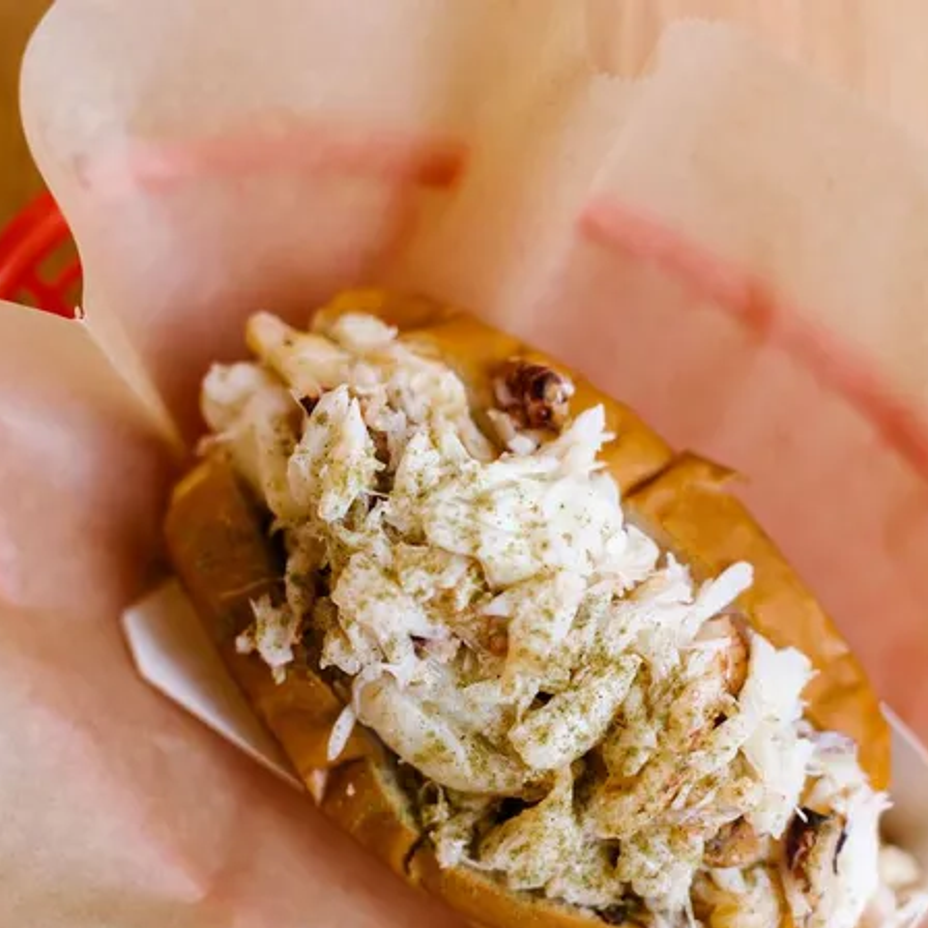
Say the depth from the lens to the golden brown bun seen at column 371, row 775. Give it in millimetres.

357 millimetres

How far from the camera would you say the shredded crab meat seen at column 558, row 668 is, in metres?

0.331 metres

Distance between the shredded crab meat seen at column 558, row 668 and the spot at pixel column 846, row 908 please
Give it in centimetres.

6.4 centimetres

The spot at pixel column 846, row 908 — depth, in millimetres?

346 millimetres

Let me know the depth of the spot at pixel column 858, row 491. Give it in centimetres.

38.2 centimetres

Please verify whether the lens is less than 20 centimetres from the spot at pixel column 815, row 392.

nope

